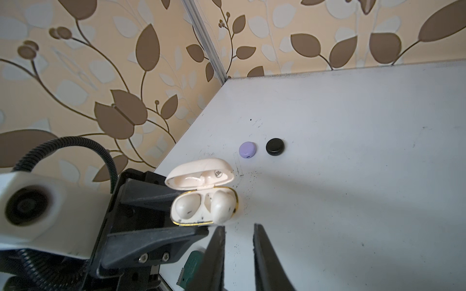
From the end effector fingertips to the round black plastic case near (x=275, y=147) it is 35.1 centimetres.
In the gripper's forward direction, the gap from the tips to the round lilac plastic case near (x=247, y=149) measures 33.9 centimetres.
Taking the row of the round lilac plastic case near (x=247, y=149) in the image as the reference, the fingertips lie below it.
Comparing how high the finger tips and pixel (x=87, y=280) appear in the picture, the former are higher.
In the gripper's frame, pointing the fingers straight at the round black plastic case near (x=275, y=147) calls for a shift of 10.1 centimetres right and 11.9 centimetres down.
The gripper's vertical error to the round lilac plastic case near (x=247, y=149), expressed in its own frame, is 13.9 centimetres down.
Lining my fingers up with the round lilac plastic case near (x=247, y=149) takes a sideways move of 3.0 centimetres right.
